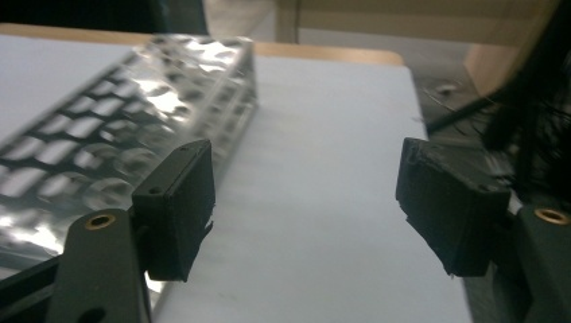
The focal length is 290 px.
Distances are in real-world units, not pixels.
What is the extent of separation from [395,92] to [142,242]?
351 mm

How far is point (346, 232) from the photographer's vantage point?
213mm

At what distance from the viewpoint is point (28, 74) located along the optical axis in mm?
392

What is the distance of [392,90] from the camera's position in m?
0.36

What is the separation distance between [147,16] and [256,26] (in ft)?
4.31

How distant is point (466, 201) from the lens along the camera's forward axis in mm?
73

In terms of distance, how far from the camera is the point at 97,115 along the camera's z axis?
18.9 centimetres

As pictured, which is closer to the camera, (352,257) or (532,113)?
(352,257)

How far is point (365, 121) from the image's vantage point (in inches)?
12.34

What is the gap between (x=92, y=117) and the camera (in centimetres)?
18.7

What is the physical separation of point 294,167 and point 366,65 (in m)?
0.23

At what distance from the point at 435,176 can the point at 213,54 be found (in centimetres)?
22.6

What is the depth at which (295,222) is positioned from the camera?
0.718 ft

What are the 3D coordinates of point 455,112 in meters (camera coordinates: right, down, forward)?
(0.770, -0.221, 1.314)

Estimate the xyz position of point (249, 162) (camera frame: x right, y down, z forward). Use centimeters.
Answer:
(-3.2, 0.1, 26.7)

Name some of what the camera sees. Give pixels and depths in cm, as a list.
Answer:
- metal rack (101, 135): 17.4 cm

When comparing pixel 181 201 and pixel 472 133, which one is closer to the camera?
pixel 181 201

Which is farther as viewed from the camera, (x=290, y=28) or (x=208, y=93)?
(x=290, y=28)
